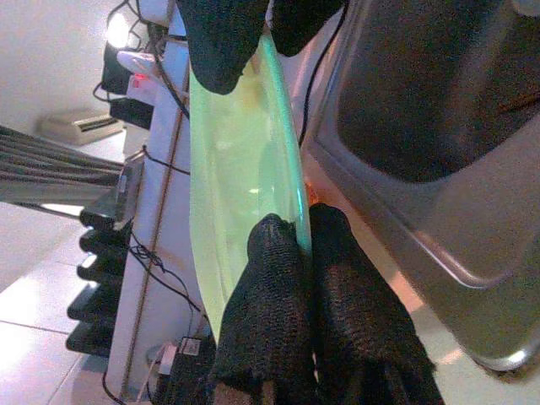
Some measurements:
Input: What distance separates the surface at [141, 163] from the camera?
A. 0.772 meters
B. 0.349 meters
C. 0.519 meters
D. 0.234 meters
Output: C
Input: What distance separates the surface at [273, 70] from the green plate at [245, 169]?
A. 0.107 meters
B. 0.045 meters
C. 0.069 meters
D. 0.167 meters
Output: C
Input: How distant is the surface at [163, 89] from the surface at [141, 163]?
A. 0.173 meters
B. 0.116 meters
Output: B
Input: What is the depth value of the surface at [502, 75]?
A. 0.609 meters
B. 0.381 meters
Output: B
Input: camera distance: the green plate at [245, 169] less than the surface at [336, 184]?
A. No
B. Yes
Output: B
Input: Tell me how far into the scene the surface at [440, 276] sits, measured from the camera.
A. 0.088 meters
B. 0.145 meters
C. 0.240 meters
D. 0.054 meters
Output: B
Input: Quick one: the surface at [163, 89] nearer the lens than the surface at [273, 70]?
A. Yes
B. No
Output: B
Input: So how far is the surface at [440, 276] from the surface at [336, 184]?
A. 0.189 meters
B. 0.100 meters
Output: A
